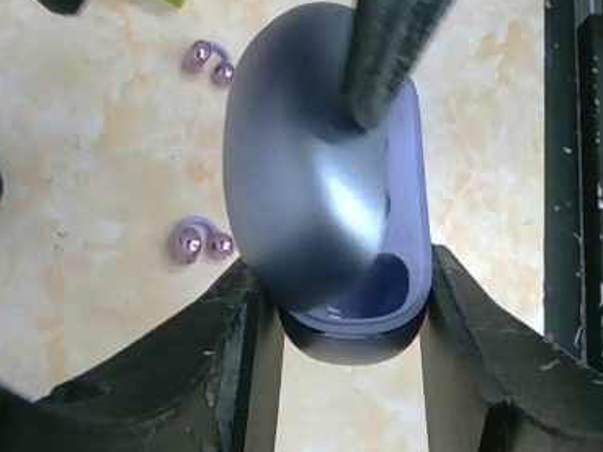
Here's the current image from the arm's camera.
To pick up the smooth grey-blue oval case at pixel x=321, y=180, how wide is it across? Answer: 3.5 centimeters
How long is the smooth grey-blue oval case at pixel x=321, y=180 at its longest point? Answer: 6.5 centimeters
